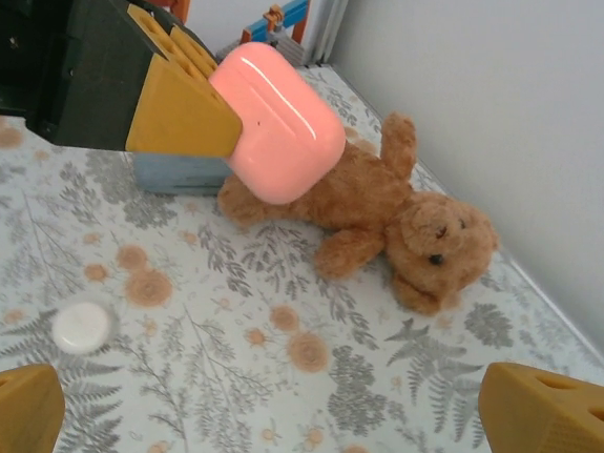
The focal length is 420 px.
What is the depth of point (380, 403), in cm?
39.5
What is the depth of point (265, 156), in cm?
16.0
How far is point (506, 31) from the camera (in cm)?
54.9
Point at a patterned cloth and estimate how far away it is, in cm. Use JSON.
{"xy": [252, 372], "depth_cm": 38.9}
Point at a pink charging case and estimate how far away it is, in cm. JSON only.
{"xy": [292, 140], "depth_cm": 15.6}
